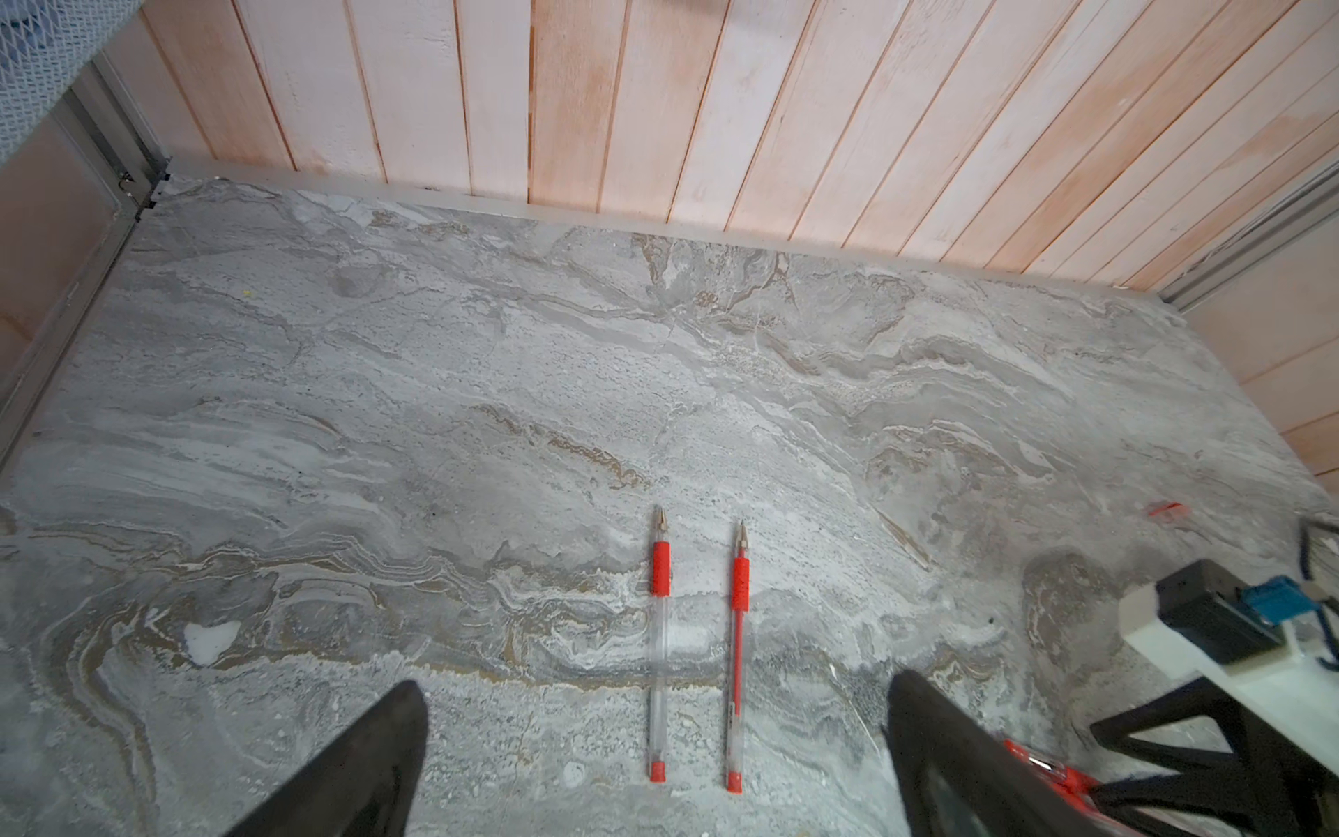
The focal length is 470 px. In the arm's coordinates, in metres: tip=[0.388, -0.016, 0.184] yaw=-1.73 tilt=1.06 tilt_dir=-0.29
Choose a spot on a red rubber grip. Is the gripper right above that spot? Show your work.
Red rubber grip: pixel (662, 545)
Spot straight below the gripper: (578, 730)
Error right in the image ≈ 0.041 m
Error up in the image ≈ 0.089 m
Image right, in the arm's axes = (cos(yaw), sin(yaw)) = (cos(-1.73), sin(-1.73)) = (-0.159, -0.987)
Image up, in the arm's axes = (-sin(yaw), cos(yaw)) = (0.987, -0.159)
Move = error right · image right + error up · image up = 0.041 · (-0.159, -0.987) + 0.089 · (0.987, -0.159) = (0.081, -0.055) m
New position = tip + move = (0.388, -0.016) + (0.081, -0.055) = (0.469, -0.071) m
Length of the move = √(0.081² + (-0.055)²) = 0.098 m
Lined up (within 0.02 m)? 0.098 ≥ 0.02, so no
